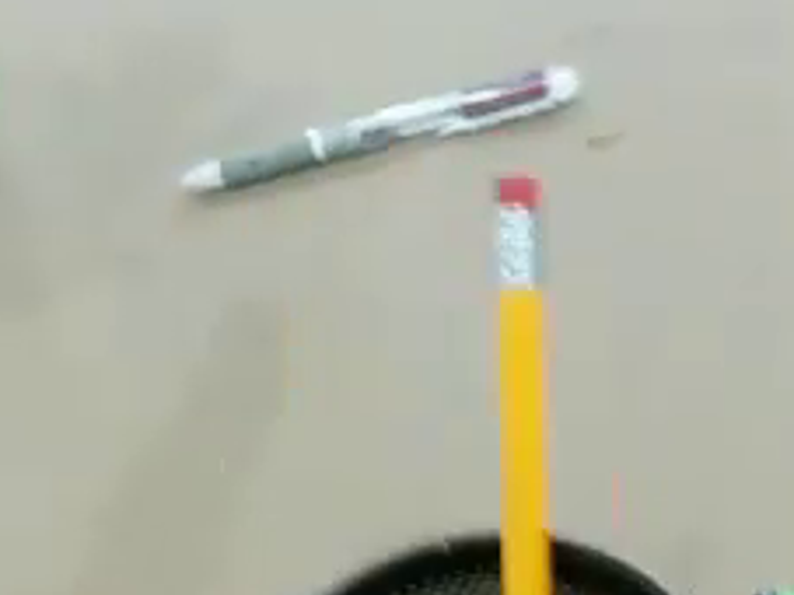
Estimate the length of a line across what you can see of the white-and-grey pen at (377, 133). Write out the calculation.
Actual size: about 14.4 cm
Endpoints: (179, 183), (579, 83)
Size in pixels = sqrt((579 - 179)^2 + (183 - 83)^2) = 412 px
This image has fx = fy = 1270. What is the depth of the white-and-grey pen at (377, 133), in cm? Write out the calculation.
Distance from the camera = focal length * actual size / size in pixels = 1270 * 14.4 / 412 = 44.4 cm
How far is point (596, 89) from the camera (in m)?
0.418
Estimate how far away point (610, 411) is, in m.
0.339
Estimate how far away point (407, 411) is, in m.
0.356
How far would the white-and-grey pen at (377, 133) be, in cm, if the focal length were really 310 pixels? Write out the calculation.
Distance from the camera = focal length * actual size / size in pixels = 310 * 14.4 / 412 = 10.8 cm
